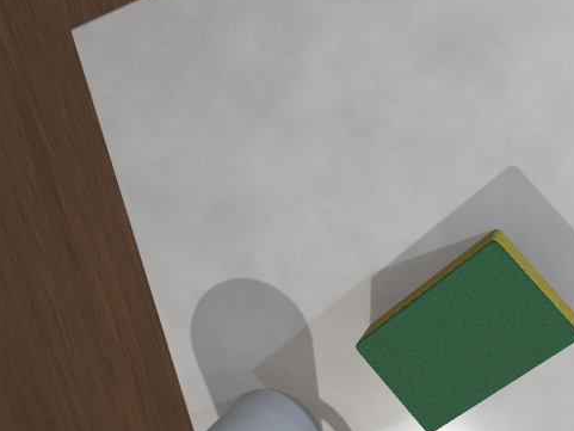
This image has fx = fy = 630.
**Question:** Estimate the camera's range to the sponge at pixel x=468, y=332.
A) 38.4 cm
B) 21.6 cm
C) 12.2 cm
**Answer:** A

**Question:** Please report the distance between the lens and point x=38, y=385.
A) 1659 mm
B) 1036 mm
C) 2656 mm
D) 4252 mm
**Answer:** A

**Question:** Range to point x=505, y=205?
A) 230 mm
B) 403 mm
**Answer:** B

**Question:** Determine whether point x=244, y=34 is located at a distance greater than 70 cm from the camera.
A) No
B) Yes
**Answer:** A

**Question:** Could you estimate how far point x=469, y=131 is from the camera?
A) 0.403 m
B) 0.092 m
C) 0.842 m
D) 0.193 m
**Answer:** A

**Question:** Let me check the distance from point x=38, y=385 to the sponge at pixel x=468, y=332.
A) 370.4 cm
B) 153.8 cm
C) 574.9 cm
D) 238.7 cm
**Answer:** B

